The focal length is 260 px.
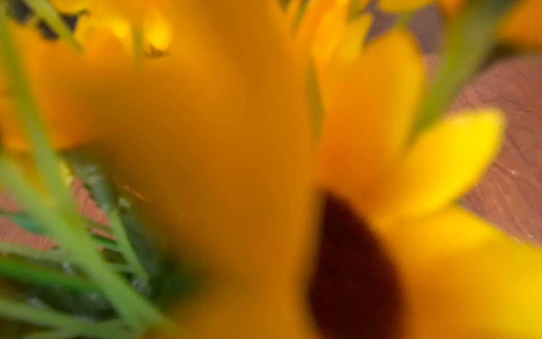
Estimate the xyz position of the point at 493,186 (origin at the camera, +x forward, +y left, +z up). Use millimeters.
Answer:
(155, -131, -9)

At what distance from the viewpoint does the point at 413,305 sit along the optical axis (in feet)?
0.29

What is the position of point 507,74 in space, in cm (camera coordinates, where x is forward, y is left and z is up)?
(19.8, -18.2, 6.9)

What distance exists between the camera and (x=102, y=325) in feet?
0.26

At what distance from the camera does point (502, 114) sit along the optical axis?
7.08 inches

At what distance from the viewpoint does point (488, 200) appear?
150 mm

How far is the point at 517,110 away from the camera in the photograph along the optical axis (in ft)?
0.59

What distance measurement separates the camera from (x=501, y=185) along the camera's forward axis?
154 millimetres

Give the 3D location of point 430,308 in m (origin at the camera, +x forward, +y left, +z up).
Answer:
(0.088, -0.052, -0.042)

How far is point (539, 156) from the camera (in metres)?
0.16

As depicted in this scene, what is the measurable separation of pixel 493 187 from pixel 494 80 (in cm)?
9.4

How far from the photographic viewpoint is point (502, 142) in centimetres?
16.9

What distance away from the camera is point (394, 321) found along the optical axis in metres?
0.09
